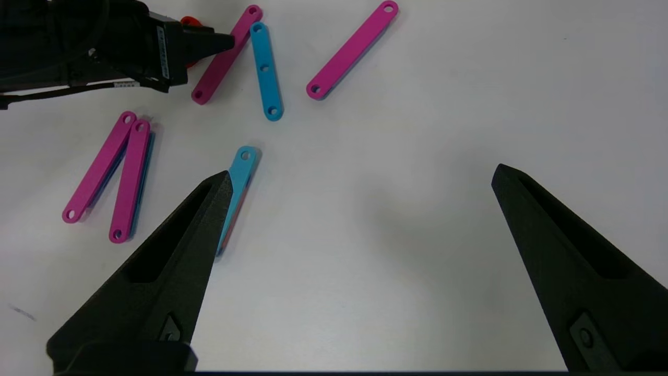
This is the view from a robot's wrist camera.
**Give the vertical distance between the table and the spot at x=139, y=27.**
about 10.3 centimetres

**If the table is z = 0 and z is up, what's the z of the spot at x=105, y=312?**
about 24.0 centimetres

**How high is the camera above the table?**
about 30.6 centimetres

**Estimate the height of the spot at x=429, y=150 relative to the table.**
about 0.0 centimetres

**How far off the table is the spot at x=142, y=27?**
about 10.2 centimetres

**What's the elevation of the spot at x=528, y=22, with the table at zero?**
about 0.0 centimetres

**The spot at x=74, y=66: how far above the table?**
about 11.9 centimetres

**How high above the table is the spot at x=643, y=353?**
about 22.9 centimetres

